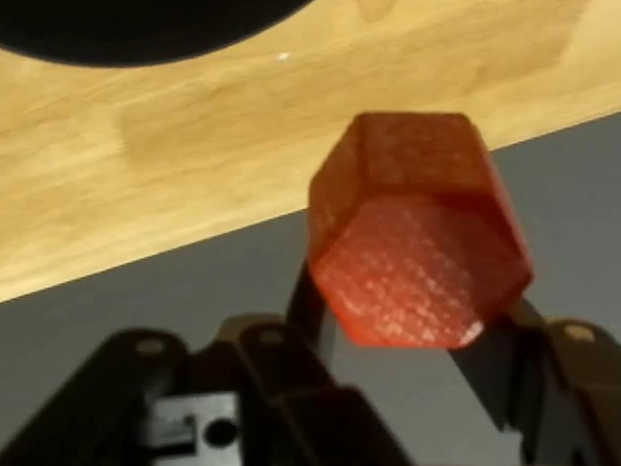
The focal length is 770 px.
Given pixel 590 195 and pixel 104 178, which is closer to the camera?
pixel 104 178

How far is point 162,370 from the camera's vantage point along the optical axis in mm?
112

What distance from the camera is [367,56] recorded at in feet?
1.331

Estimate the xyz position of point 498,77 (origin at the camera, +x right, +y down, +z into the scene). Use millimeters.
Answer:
(113, -94, 471)

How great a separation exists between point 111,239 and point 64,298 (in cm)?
28.7

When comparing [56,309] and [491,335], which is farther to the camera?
[56,309]

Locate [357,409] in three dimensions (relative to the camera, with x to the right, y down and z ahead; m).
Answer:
(0.006, 0.023, 0.099)

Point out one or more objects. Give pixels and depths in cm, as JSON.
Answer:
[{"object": "red hexagonal block", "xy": [420, 259], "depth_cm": 13.4}]

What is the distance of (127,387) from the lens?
10.8cm

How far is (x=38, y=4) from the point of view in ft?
0.795

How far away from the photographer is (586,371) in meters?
0.120

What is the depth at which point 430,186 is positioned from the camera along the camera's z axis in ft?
0.422

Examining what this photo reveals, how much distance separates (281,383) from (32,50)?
0.556 ft

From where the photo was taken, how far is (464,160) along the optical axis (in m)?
0.137

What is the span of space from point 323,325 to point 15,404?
62.6 cm

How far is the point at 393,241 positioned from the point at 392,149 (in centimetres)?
1.7

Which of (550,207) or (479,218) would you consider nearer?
(479,218)

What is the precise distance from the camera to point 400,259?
0.440ft
